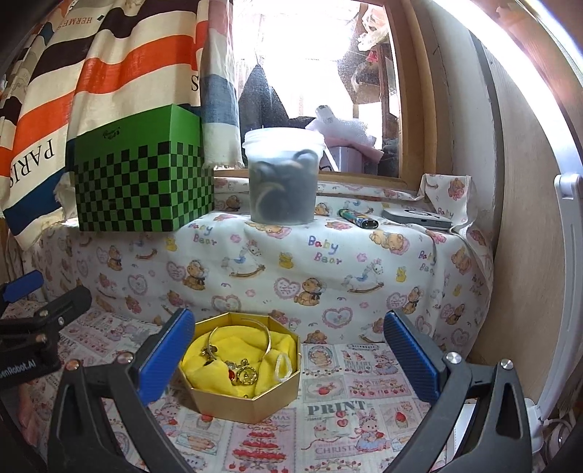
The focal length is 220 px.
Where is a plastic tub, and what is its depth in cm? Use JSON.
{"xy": [282, 156], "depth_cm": 21.6}
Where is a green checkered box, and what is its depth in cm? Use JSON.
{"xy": [140, 176], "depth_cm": 18.5}
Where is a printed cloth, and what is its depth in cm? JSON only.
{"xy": [328, 278], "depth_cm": 23.3}
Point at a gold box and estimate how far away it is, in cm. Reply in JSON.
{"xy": [231, 408], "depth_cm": 13.6}
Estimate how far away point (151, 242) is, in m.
0.228
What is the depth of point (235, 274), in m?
0.238
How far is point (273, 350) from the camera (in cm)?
19.0
